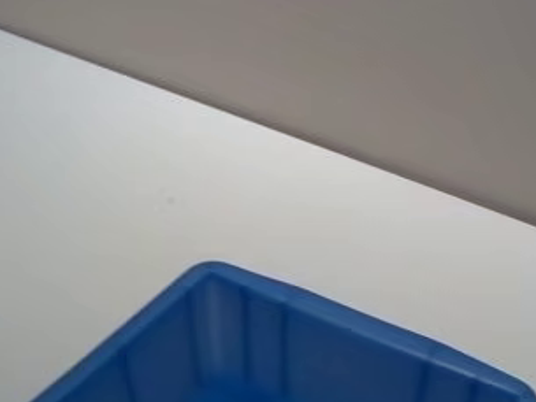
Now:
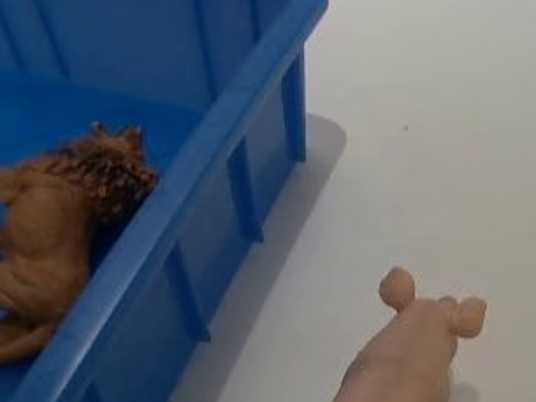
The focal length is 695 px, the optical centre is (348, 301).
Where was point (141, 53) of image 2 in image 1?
[359, 400]
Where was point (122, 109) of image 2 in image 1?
out of view
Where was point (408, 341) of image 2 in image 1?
out of view
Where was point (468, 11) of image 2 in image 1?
out of view
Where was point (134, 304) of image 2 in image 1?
out of view
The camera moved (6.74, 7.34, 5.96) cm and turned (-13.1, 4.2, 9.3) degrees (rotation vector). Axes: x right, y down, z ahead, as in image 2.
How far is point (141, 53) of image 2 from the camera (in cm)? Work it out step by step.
In image 1: (359, 400)
Lens distortion: small
With the camera's turn undone = (359, 400) rotated by (13.1, -4.2, -9.3) degrees = (311, 242)
Shift in y = 242 - 53 = 189 px
Pixels from centre = 242 - 301 = -59 px
Depth = (focal length * move down - pixels from centre * move ahead) / shift = (695 * 7.34 - (-59) * 5.96) / 189 = (5101.3 - (-351.64)) / 189 = 5452.94 / 189 = 28.9 cm
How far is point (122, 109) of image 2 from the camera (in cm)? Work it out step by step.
In image 1: out of view, so can't triangulate
Estimated depth: about 30.1 cm
